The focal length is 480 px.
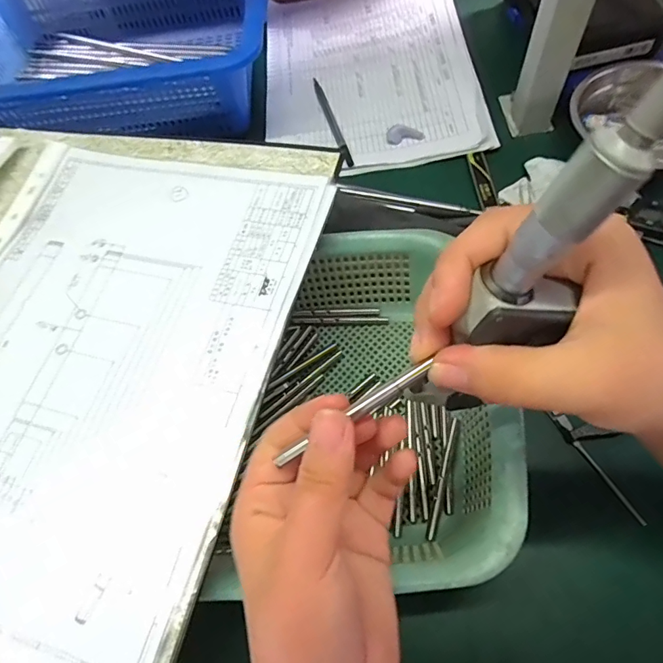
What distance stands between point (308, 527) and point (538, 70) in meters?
0.418

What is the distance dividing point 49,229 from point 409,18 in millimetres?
447

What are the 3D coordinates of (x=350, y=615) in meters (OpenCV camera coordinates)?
(0.007, 0.102, 0.171)

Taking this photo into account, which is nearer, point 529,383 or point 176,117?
point 529,383

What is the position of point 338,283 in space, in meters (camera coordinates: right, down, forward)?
(0.005, -0.037, 0.365)

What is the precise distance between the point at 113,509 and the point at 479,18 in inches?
23.67

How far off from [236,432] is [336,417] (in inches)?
3.65

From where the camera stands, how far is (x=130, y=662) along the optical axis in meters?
0.212

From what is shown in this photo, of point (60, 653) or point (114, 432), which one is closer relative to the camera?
point (60, 653)

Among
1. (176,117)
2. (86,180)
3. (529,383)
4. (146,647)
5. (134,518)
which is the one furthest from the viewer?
(176,117)

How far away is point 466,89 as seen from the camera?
0.483 metres

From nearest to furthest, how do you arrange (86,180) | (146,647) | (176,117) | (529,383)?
(529,383)
(146,647)
(86,180)
(176,117)

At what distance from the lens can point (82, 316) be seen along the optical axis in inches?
11.79

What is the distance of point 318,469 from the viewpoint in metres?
0.177

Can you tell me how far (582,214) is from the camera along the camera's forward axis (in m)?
0.127

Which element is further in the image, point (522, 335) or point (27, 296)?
point (27, 296)

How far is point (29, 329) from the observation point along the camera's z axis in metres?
0.299

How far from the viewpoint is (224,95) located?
1.454 ft

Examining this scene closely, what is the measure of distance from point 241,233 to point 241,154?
0.232 feet

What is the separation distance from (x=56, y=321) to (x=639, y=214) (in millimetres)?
447

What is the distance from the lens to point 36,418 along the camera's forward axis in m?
0.273

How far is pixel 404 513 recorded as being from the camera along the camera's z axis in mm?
315

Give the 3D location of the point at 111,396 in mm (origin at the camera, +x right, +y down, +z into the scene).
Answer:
(-126, 37, 271)
